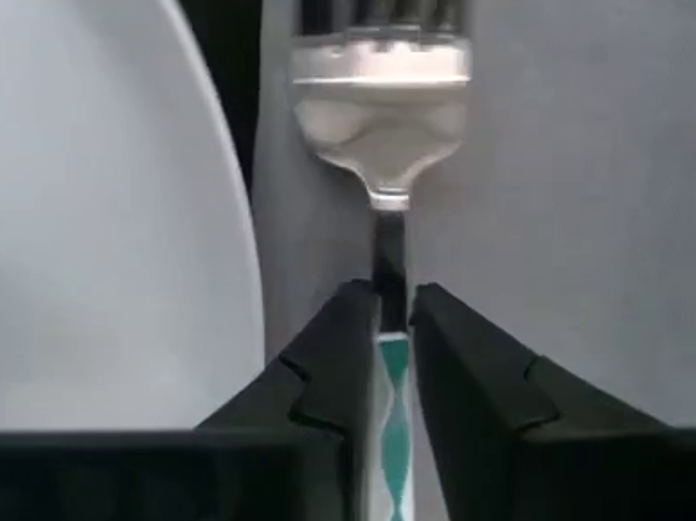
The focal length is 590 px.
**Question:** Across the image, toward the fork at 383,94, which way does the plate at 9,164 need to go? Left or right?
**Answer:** Right.

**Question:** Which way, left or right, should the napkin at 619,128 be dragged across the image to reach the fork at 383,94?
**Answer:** Left.

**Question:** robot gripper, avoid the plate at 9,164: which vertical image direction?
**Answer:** Down.

